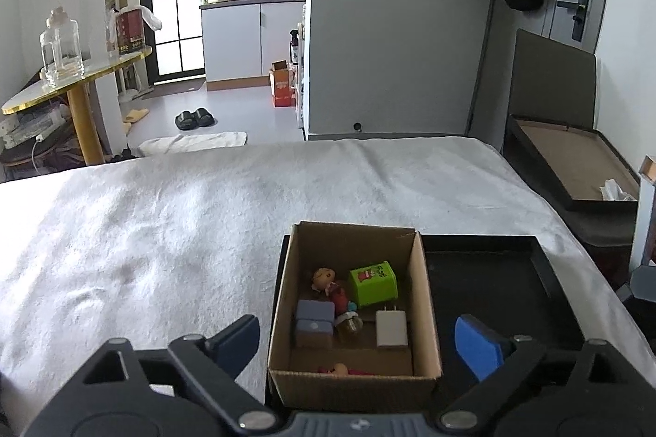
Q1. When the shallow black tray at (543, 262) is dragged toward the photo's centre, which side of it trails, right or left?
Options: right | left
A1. right

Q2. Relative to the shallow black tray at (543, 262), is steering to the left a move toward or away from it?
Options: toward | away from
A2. away from

